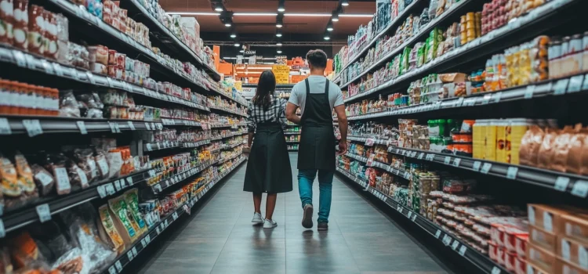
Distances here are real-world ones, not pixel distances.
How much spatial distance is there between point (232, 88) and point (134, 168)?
7879 millimetres

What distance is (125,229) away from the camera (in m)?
2.81

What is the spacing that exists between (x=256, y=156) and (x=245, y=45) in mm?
17000

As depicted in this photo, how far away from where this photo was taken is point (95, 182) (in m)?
2.47

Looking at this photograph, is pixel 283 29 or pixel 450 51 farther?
pixel 283 29

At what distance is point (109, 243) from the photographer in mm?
2598

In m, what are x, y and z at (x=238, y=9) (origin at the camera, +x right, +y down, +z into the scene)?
(-2.10, -4.87, 16.94)

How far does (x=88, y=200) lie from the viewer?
7.30 feet

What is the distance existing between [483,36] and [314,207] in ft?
10.9

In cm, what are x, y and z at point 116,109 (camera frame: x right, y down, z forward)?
(-115, -18, 289)

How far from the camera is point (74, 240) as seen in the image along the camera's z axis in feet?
7.80

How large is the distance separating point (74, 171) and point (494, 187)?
2.87 metres

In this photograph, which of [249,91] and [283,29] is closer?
[249,91]

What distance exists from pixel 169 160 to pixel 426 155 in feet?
8.06

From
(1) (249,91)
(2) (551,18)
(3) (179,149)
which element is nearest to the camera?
(2) (551,18)

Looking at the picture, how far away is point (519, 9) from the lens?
2287 mm

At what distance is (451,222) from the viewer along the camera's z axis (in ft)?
9.86

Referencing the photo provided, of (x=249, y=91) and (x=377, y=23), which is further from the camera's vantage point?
(x=249, y=91)

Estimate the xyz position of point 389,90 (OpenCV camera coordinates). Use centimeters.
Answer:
(128, -63, 600)

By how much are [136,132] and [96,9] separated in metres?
1.15

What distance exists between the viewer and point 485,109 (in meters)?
3.56

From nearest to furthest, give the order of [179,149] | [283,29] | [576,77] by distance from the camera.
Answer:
1. [576,77]
2. [179,149]
3. [283,29]

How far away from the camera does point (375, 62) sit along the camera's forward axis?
19.7 ft
